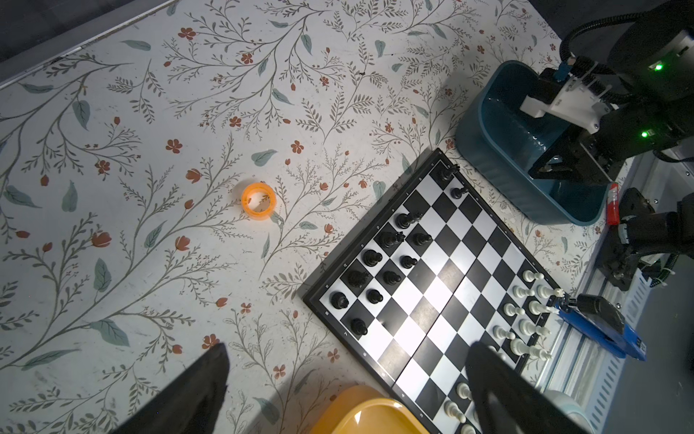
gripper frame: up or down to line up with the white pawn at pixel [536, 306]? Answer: Down
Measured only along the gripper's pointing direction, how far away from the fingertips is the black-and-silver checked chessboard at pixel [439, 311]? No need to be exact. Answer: ~7 inches
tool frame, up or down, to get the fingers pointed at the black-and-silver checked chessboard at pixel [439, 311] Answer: Down
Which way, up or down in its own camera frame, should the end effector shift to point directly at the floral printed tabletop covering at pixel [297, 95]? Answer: Up
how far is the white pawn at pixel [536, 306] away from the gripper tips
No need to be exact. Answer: ~15 inches
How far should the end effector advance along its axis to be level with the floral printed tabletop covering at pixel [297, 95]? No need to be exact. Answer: ~12 inches
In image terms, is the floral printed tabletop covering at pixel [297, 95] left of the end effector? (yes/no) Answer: Yes
